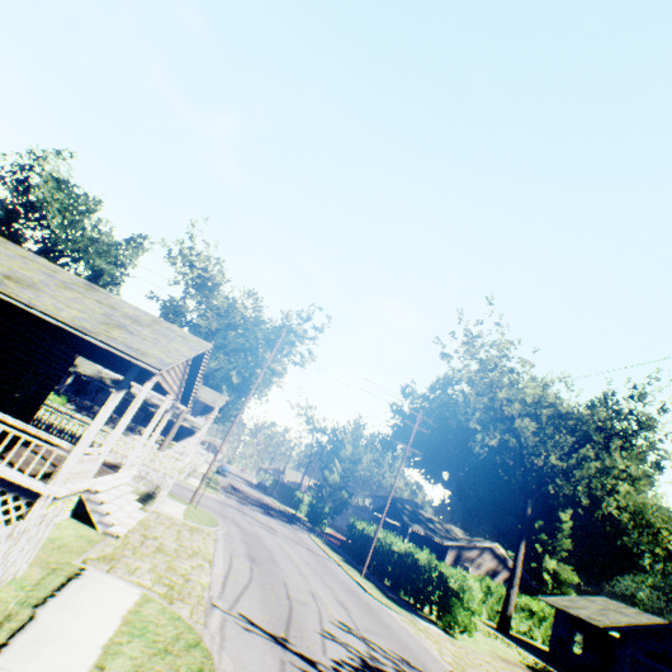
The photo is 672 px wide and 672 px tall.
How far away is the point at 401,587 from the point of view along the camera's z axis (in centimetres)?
2710

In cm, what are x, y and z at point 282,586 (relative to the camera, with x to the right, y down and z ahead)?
(-195, 940, 1562)

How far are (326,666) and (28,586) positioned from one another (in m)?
6.74

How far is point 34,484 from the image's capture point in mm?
9716

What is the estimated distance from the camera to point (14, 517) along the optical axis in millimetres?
9640

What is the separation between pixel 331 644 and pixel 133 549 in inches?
245

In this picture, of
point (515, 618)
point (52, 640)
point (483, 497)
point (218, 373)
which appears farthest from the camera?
point (218, 373)

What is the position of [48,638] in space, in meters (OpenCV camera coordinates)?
(-4.16, 4.42, 6.31)

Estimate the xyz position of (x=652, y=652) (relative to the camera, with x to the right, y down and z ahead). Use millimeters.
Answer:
(16364, 16338, 20506)

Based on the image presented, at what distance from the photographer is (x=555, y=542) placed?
58219 millimetres

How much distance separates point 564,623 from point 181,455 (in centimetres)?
4143

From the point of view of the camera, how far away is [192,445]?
5327 centimetres

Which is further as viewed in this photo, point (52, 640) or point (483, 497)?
point (483, 497)

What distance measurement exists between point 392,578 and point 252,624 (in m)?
20.7

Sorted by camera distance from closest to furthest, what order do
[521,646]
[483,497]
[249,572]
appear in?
[249,572] < [521,646] < [483,497]

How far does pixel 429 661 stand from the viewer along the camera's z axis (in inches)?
573

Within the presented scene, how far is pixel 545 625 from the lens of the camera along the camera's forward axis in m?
37.9

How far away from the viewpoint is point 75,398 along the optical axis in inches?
1849

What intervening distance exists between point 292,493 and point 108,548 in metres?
64.6

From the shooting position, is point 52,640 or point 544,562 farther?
point 544,562

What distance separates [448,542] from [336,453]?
3045cm

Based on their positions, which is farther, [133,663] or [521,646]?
[521,646]

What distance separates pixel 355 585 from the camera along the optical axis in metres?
23.4
